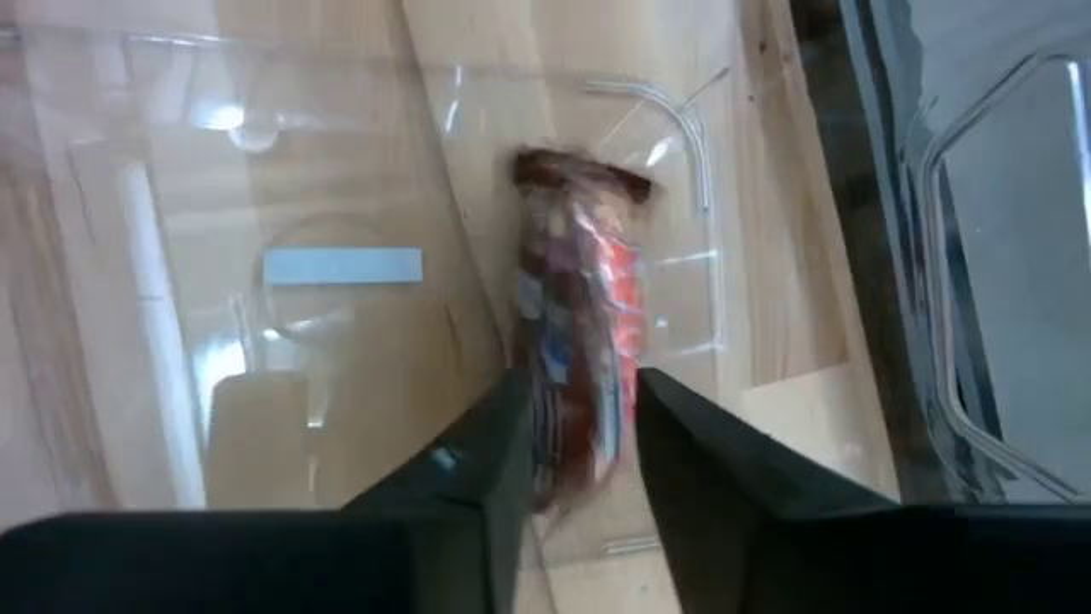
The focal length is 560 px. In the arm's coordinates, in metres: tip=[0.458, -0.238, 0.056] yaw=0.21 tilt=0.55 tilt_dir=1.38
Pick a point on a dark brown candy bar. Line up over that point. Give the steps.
Dark brown candy bar: at (577, 341)
Going straight down, the gripper lands at: (559, 396)
Gap right in the picture: about 0.004 m
Gap up in the picture: about 0.013 m
Picture right, in the arm's axes = (cos(yaw), sin(yaw)) = (cos(0.21), sin(0.21)) = (0.978, 0.208)
Picture up, in the arm's axes = (-sin(yaw), cos(yaw)) = (-0.208, 0.978)
Move = gap right * picture right + gap up * picture up = 0.004 * (0.978, 0.208) + 0.013 * (-0.208, 0.978) = (0.001, 0.014) m
Target = tip + move = (0.458, -0.238) + (0.001, 0.014) = (0.459, -0.224) m
Length of the move = sqrt(0.001^2 + 0.014^2) = 0.014 m
Lined up before the move (within 0.02 m)? 0.014 < 0.02, so yes
